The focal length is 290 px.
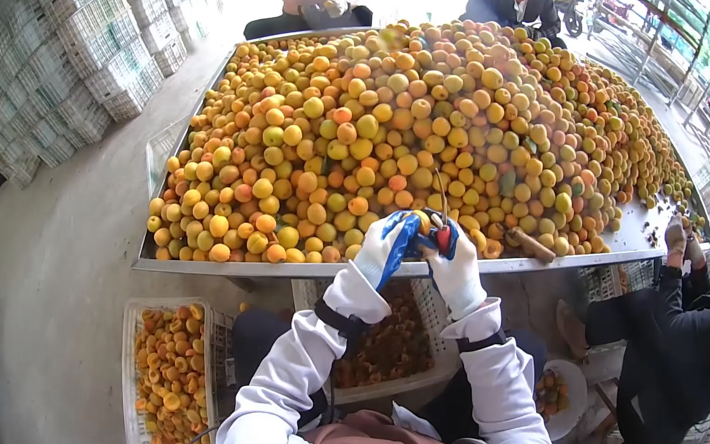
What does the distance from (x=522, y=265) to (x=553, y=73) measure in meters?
0.591

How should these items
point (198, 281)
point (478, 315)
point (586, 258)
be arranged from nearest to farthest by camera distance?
1. point (478, 315)
2. point (586, 258)
3. point (198, 281)

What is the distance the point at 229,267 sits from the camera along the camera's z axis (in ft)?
1.711

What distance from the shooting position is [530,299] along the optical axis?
87.6 cm

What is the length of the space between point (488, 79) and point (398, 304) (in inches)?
27.02

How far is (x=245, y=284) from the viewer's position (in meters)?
0.904

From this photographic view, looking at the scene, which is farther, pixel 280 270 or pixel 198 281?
pixel 198 281

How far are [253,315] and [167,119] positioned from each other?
136.3 centimetres

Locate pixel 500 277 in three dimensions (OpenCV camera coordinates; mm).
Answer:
(528, 197, 927)

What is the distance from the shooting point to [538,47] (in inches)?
24.28

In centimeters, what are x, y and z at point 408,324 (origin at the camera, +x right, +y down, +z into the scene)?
(16.4, 31.0, 81.8)

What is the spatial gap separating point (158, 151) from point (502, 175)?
1.301 meters

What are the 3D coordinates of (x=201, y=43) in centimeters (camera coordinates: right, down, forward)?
(-134.9, -160.8, 189.5)

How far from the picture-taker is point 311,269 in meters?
0.535

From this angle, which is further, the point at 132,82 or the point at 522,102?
the point at 132,82

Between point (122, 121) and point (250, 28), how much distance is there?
127.9 cm

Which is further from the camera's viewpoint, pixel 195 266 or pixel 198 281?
pixel 198 281

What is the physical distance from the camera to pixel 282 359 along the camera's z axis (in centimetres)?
35.1

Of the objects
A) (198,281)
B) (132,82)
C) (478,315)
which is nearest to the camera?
(478,315)

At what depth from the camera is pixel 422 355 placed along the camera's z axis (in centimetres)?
77.3

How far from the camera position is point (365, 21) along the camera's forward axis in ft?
3.704

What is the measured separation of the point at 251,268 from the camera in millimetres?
524

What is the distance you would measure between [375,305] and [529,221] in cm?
42.0
